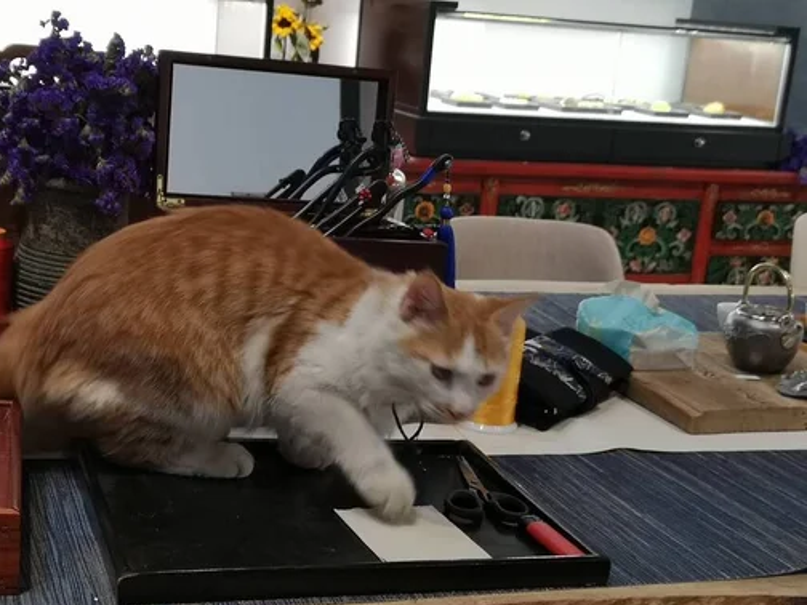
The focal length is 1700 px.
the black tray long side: 1.5 ft
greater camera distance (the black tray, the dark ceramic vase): the dark ceramic vase
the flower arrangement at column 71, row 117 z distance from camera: 6.4 ft
